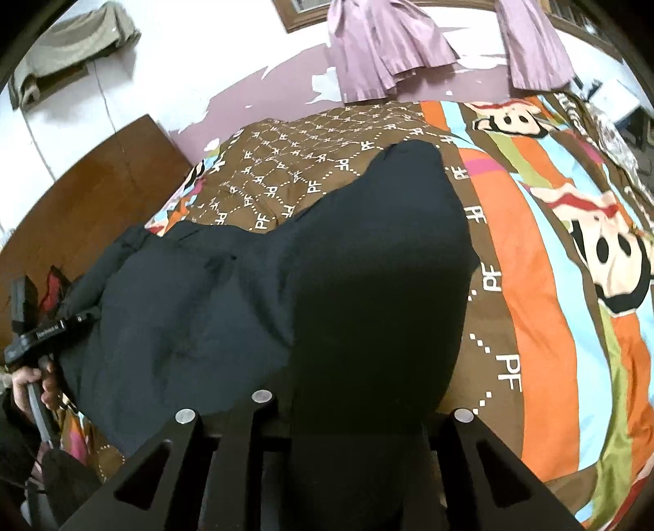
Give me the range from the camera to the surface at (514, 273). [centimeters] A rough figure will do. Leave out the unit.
20
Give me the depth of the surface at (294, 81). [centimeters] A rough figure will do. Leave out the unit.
82
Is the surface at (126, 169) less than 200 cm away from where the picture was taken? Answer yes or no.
yes
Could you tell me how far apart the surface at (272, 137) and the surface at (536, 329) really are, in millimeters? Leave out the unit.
873
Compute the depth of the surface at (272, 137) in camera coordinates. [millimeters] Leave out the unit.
743
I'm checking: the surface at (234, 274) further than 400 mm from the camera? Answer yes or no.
no
